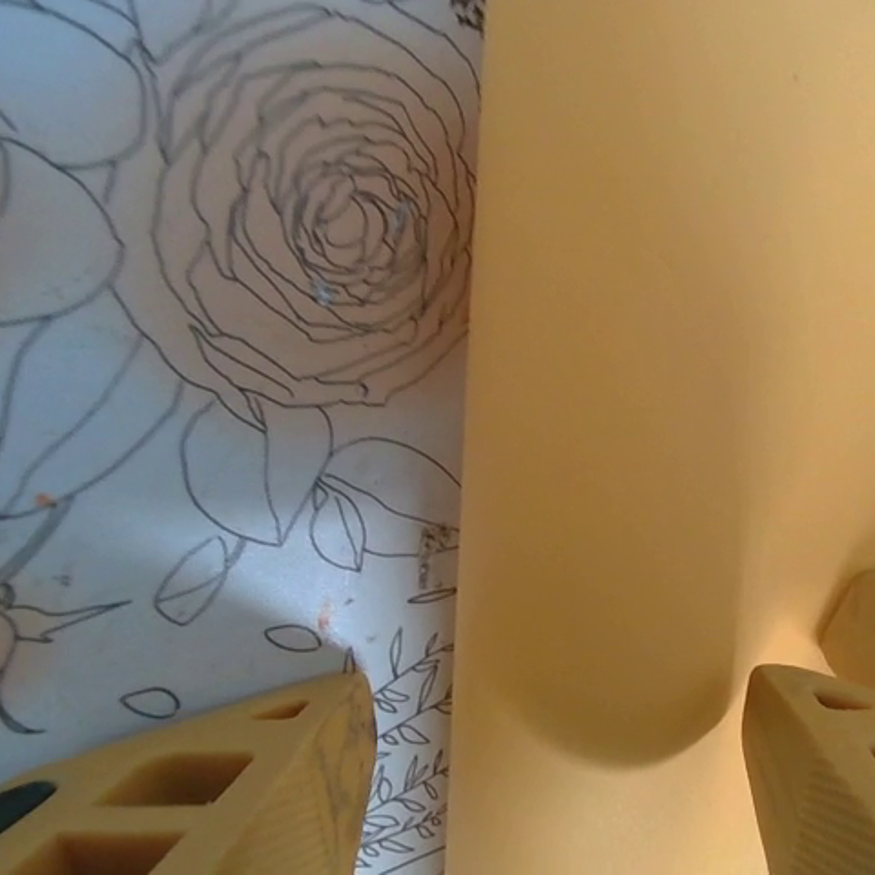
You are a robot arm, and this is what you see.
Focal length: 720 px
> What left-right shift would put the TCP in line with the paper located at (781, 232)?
Right by 1.1 in.
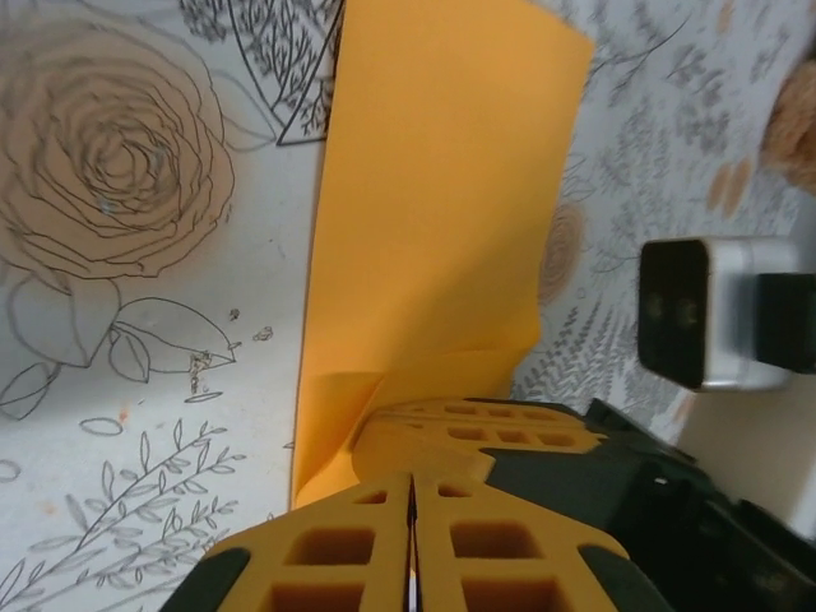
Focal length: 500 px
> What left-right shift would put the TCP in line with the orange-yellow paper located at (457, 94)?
Right by 0.4 in.
